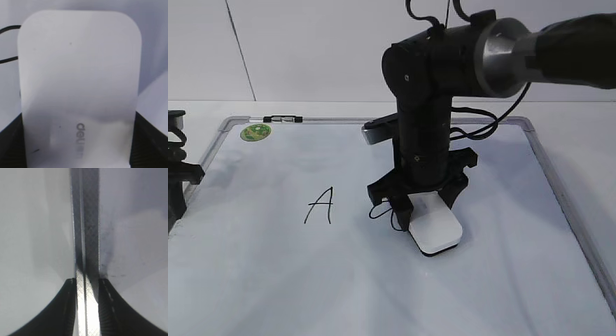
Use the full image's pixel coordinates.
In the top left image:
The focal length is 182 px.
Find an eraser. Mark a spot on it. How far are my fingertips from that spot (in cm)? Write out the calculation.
Where the fingertips would meet: pixel (78, 120), depth ~ 12.1 cm
Eraser: pixel (78, 74), depth ~ 9.1 cm
Forward = object depth - fingertip depth = 9.1 - 12.1 = -3.0 cm
Right of the fingertips ~ 0.0 cm
Down from the fingertips ~ -2.9 cm
Distance = sqrt(forward**2 + right**2 + down**2) = sqrt((-3.0)**2 + 0.0**2 + (-2.9)**2) = 4.2 cm
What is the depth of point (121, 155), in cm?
10.5
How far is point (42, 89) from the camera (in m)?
0.091
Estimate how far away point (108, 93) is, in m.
0.094
